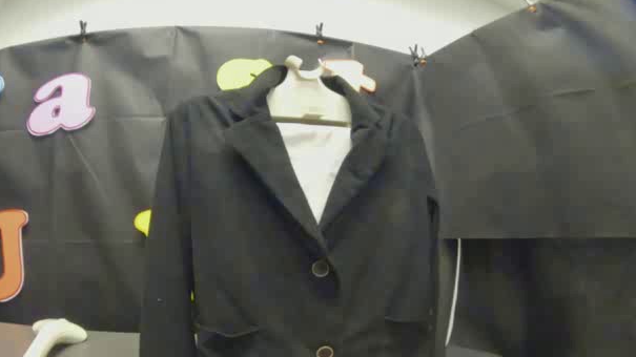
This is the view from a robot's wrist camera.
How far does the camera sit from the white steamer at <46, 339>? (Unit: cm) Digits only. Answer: 37.7
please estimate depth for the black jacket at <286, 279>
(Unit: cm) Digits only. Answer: 39.7
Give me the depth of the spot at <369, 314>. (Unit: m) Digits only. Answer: 0.417
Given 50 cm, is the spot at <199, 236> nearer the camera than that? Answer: Yep.
